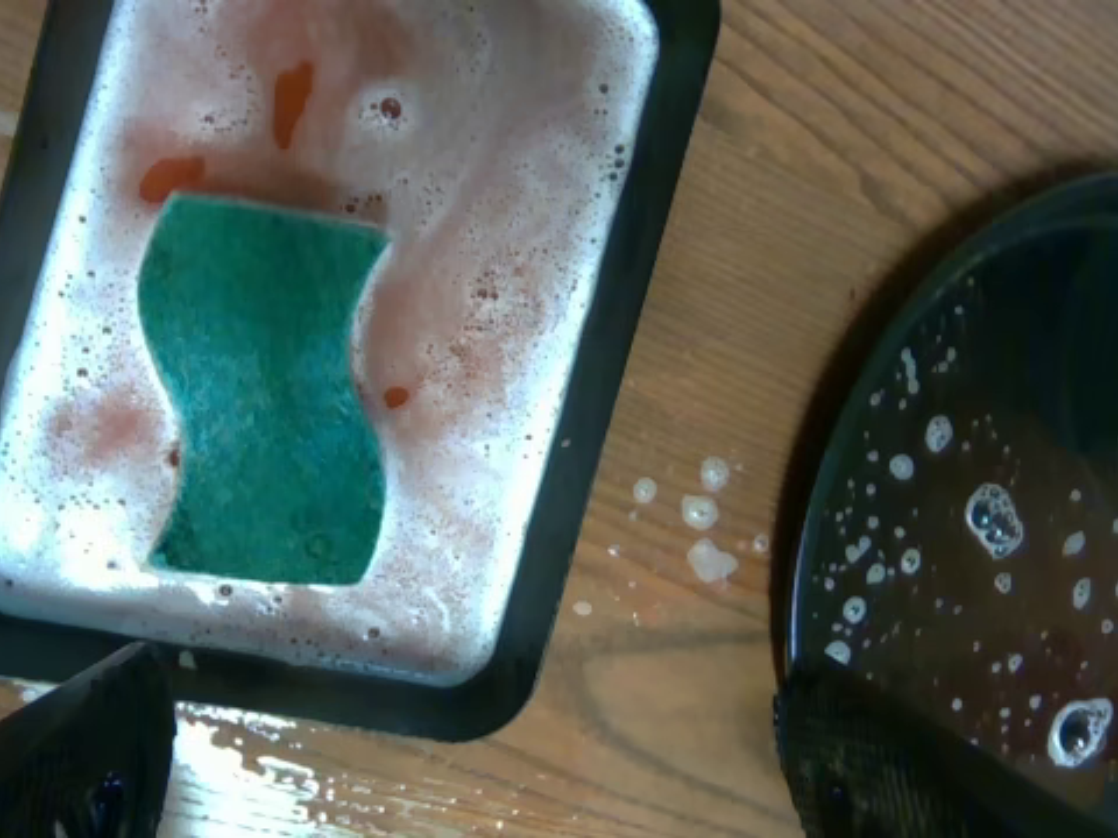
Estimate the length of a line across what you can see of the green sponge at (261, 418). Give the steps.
True span ~ 11.2 cm
Edges: (260, 580), (263, 205)
Span in the image = sqrt((263 - 260)**2 + (580 - 205)**2) = 375 px
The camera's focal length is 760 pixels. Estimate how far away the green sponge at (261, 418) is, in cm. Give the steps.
Distance from the camera = focal length * true span / span in the image = 760 * 11.2 / 375 = 22.7 cm
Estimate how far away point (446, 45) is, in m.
0.251
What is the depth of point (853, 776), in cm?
7.8
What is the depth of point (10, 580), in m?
0.230
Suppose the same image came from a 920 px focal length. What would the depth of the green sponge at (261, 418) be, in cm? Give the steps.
Distance from the camera = focal length * true span / span in the image = 920 * 11.2 / 375 = 27.5 cm
